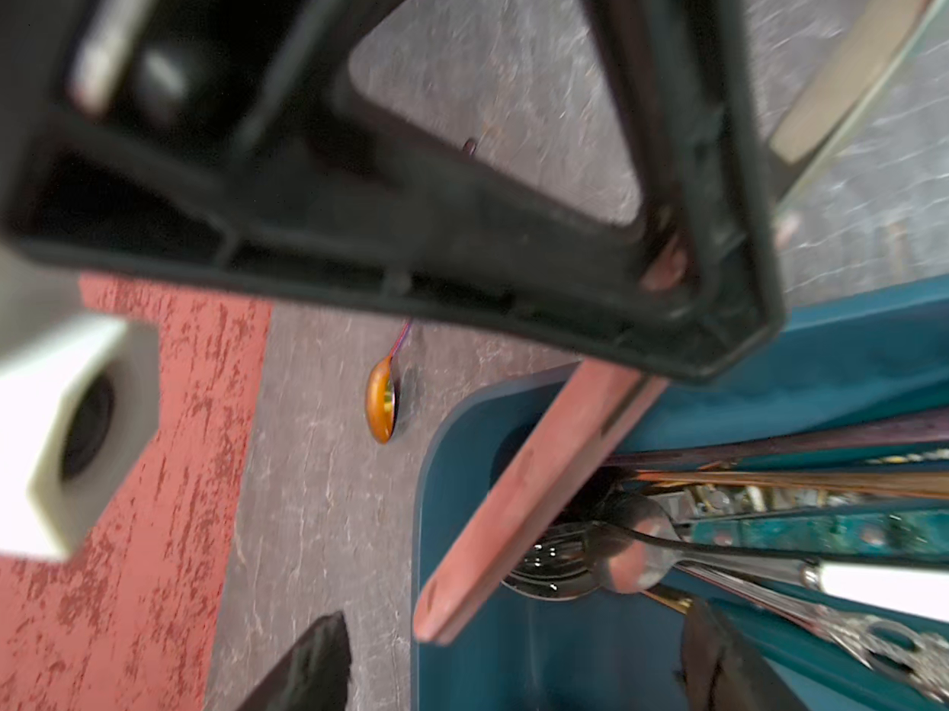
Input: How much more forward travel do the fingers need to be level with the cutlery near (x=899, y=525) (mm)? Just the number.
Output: 56
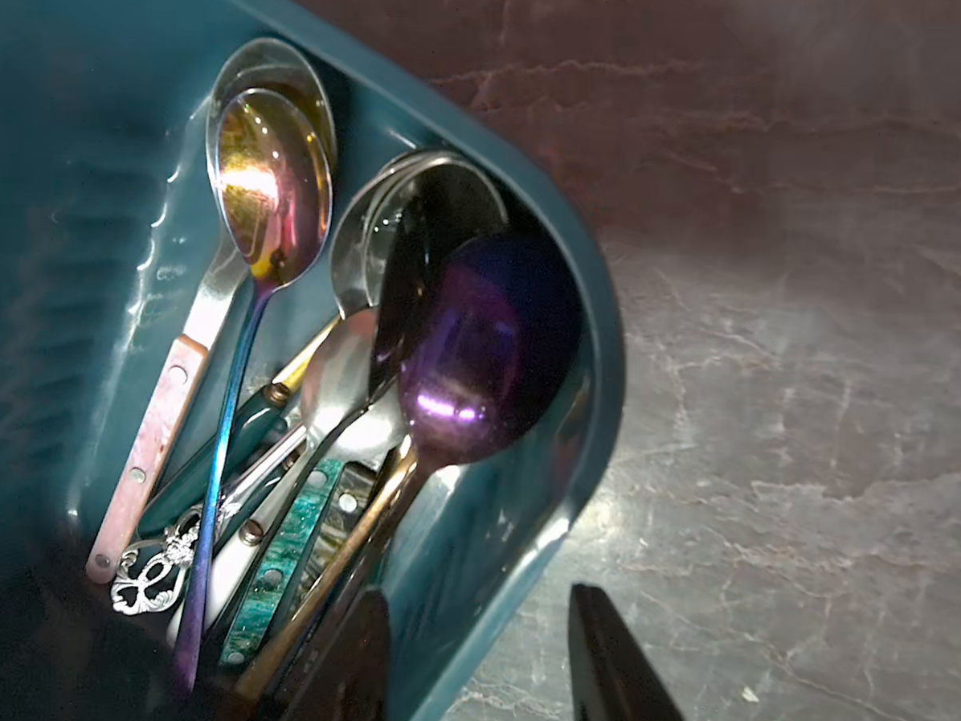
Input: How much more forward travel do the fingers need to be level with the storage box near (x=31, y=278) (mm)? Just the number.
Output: 84
